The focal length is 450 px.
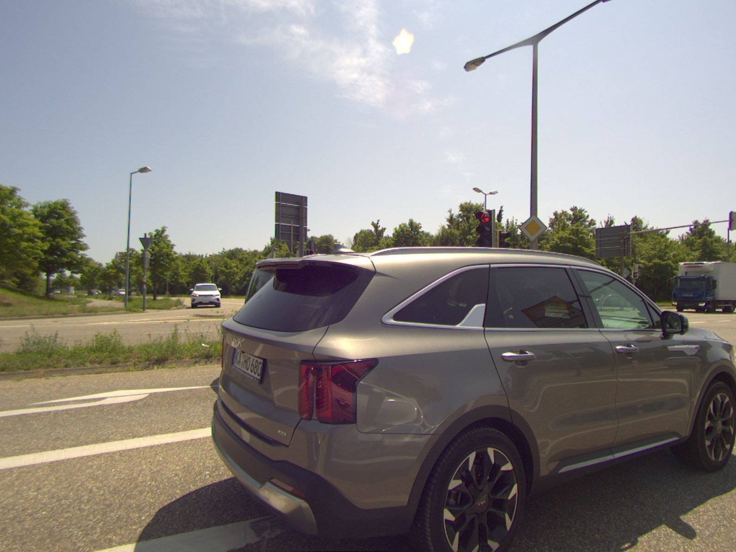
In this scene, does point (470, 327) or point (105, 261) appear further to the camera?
point (105, 261)

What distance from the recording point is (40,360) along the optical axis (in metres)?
6.68

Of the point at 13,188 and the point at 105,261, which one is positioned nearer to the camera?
the point at 13,188

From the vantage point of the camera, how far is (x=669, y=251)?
185 feet

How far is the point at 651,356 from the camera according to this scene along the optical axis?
345 centimetres

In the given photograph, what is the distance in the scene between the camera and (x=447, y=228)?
60.8m

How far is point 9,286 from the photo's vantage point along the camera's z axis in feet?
103

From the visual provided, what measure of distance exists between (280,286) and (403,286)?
65cm

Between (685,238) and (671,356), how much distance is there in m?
82.7

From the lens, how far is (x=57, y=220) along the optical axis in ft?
110

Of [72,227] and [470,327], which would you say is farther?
[72,227]

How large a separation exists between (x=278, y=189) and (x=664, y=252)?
51.5m

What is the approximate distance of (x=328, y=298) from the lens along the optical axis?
219 cm

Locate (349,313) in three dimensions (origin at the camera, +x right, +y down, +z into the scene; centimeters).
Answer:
(-9, 17, 222)

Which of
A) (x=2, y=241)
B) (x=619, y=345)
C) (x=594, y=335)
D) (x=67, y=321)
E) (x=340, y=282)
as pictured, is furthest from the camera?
(x=2, y=241)

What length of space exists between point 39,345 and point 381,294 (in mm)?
7803

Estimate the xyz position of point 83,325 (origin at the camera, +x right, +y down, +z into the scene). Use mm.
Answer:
(-8248, 1374, 12728)

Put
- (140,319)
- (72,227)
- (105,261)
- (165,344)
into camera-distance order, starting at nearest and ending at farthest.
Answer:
(165,344) < (140,319) < (72,227) < (105,261)

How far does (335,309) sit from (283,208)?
25.7 meters

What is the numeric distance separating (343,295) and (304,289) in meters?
0.20

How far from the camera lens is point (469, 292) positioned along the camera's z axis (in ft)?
13.2

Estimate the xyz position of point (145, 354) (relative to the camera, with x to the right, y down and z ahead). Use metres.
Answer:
(-3.78, 1.27, 7.49)

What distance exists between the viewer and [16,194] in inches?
1052
